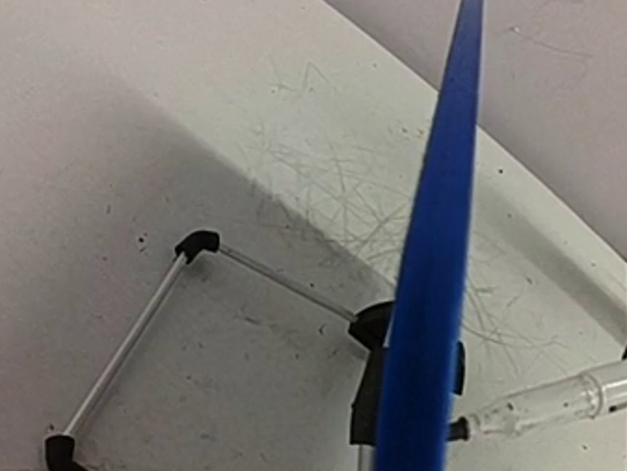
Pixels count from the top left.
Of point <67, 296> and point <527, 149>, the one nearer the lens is point <67, 296>.
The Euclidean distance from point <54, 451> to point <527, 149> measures 25.4 inches.
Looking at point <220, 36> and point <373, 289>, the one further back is point <220, 36>.
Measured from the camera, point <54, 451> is 8.5 inches away.
